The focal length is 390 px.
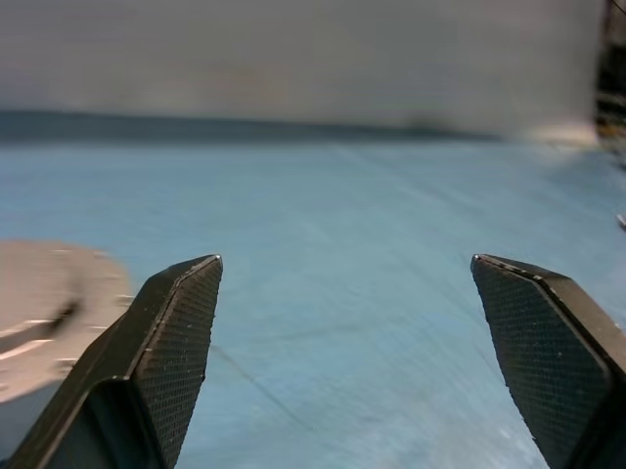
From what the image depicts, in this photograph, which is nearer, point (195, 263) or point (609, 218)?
point (195, 263)

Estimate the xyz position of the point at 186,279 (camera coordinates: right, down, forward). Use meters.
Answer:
(-0.026, 0.009, 0.081)

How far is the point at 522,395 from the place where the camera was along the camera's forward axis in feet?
0.27

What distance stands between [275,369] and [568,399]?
0.13 m

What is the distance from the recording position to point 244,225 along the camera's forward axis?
29.7 cm

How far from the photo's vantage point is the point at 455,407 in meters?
0.18

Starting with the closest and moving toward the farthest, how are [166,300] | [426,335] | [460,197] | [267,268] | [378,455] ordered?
[166,300], [378,455], [426,335], [267,268], [460,197]

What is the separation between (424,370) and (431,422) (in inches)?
1.18

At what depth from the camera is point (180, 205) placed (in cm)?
31.4

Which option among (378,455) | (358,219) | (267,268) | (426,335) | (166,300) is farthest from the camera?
(358,219)

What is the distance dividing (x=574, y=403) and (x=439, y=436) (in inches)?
4.44

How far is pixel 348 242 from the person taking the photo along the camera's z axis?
0.973 ft

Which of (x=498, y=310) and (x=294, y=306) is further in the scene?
(x=294, y=306)

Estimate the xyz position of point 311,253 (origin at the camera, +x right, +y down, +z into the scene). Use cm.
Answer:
(0.0, 1.1, 27.3)

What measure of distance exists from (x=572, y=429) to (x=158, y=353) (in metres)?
0.07

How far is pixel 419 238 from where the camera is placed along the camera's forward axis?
1.055ft

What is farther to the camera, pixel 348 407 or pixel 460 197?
pixel 460 197

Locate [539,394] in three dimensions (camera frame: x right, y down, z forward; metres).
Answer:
(0.045, 0.031, 0.075)

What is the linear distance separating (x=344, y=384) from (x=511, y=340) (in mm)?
107

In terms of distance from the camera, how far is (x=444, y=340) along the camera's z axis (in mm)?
215

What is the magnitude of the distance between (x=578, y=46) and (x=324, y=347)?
0.96m

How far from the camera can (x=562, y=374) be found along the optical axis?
67mm

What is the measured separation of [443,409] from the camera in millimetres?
174
